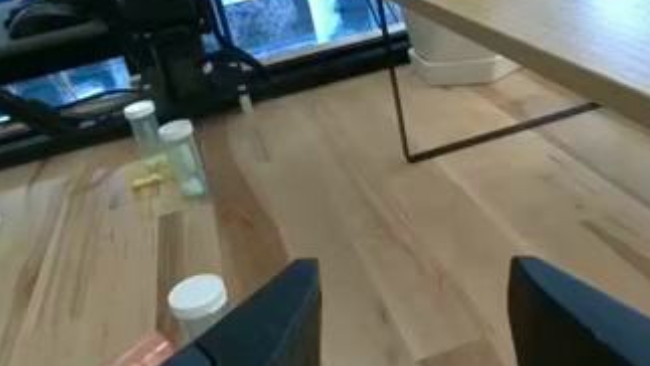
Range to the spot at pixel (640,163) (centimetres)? About 44.6 cm.
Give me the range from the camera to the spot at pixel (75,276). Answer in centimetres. The camera is 47.4 cm from the spot at pixel (75,276).
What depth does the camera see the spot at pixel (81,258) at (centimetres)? It's 49.7 cm away.
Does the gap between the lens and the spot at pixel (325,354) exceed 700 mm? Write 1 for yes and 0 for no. 0
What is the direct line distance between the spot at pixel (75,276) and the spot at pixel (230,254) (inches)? I get 4.5 in.
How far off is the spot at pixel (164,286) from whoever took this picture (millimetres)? That's 439 mm.
